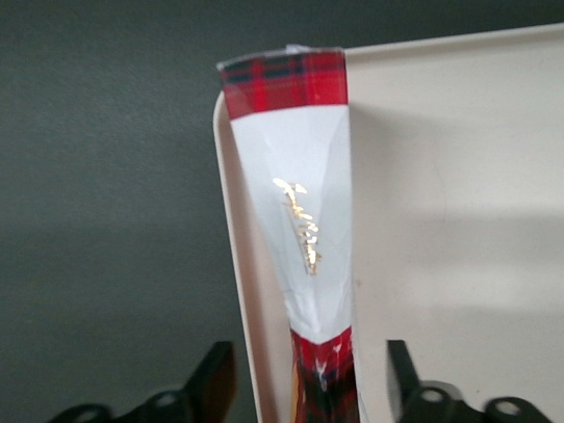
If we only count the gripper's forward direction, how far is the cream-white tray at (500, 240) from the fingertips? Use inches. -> 3.0 in
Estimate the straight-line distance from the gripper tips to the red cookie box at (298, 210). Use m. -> 0.073 m
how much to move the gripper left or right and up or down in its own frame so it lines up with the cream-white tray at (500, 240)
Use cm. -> 10.8 cm to the right, 3.1 cm up
